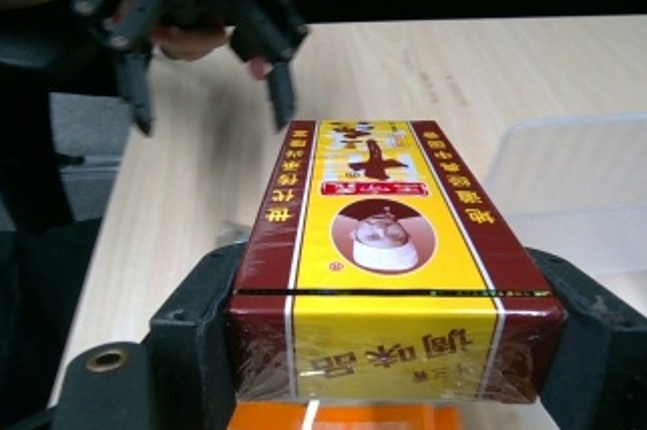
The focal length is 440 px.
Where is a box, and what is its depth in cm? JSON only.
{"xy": [394, 306], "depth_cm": 6.9}
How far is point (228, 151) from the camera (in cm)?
34.4
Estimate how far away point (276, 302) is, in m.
0.070
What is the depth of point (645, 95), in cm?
40.9
